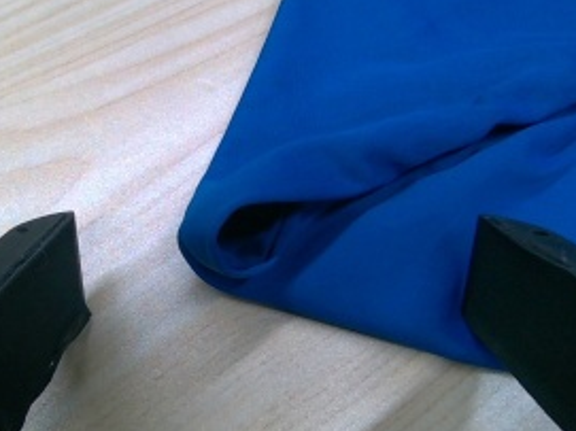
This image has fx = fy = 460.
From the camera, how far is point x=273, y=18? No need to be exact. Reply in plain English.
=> Relative to the camera, point x=273, y=18 sits at a depth of 0.15 m.
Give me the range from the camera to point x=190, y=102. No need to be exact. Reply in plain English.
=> Point x=190, y=102 has a depth from the camera of 0.13 m.
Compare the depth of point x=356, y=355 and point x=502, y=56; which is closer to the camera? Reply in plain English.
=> From the camera's viewpoint, the closer of point x=356, y=355 and point x=502, y=56 is point x=356, y=355.
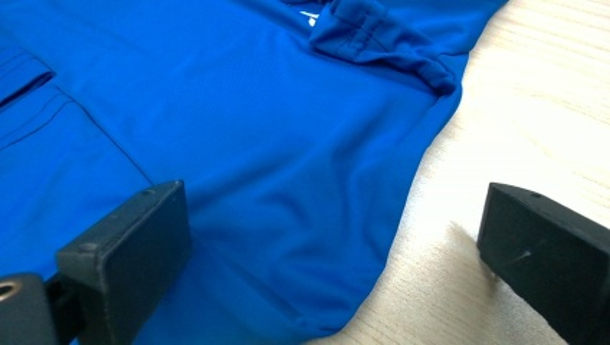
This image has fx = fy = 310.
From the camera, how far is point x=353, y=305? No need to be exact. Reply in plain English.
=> Relative to the camera, point x=353, y=305 sits at a depth of 0.09 m.
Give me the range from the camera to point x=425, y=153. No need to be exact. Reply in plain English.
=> Point x=425, y=153 has a depth from the camera of 0.12 m.
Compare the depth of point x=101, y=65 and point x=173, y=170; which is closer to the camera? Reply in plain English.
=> From the camera's viewpoint, the closer of point x=101, y=65 and point x=173, y=170 is point x=173, y=170.
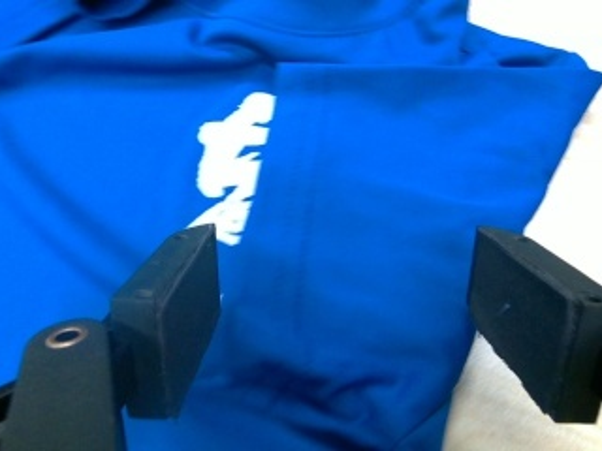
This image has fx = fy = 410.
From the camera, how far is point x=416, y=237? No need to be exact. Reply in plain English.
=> Relative to the camera, point x=416, y=237 sits at a depth of 0.11 m.
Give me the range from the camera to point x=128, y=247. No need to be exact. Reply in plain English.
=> Point x=128, y=247 has a depth from the camera of 0.13 m.
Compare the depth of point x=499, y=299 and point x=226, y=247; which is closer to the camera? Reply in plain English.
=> From the camera's viewpoint, the closer of point x=499, y=299 and point x=226, y=247 is point x=499, y=299.
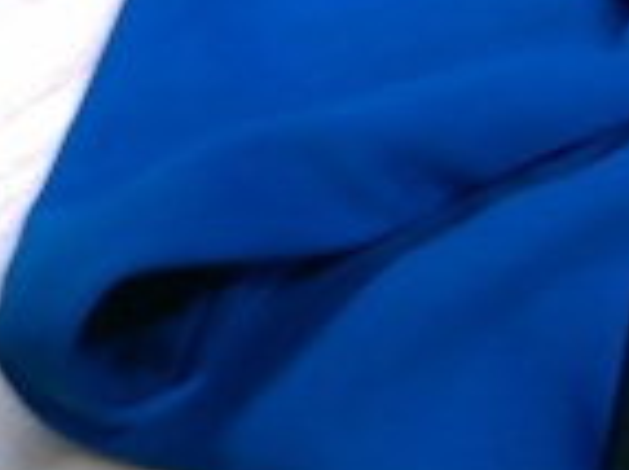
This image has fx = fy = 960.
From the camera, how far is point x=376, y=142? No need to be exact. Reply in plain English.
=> Relative to the camera, point x=376, y=142 sits at a depth of 0.10 m.
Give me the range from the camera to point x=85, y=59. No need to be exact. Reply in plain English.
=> Point x=85, y=59 has a depth from the camera of 0.12 m.
